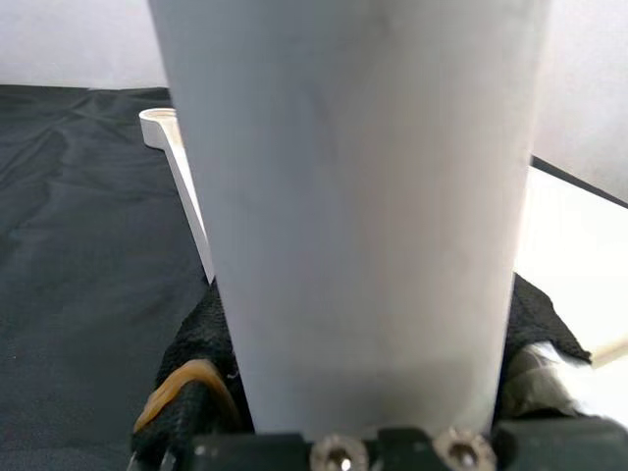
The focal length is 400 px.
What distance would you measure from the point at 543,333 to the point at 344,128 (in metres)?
0.05

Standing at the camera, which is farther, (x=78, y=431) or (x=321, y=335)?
(x=78, y=431)

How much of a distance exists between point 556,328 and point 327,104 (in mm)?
54

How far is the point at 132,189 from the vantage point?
13.90 inches

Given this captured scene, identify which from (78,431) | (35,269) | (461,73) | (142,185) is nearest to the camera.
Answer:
(461,73)

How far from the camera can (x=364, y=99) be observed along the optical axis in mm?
45

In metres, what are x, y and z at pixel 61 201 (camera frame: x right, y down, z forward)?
(-0.202, -0.023, 0.316)

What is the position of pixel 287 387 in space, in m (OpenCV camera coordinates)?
(-0.004, 0.025, 0.063)

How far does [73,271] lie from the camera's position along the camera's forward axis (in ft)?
0.82

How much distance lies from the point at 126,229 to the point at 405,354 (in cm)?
28.5

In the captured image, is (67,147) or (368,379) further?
(67,147)

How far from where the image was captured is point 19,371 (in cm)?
18.7

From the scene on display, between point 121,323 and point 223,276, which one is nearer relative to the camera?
point 223,276

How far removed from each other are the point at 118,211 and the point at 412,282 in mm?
314

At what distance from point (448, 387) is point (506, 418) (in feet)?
0.04

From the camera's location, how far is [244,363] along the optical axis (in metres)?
0.06

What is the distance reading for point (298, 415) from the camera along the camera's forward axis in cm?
6.5

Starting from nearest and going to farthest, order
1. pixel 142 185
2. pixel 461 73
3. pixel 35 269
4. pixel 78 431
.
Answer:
pixel 461 73
pixel 78 431
pixel 35 269
pixel 142 185

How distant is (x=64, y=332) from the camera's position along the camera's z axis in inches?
8.29

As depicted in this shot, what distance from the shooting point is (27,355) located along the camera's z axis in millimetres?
195

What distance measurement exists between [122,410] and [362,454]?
166mm

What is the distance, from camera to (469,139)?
5.0 cm

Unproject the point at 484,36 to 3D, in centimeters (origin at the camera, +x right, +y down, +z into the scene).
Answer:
(1.9, -2.2, 4.5)
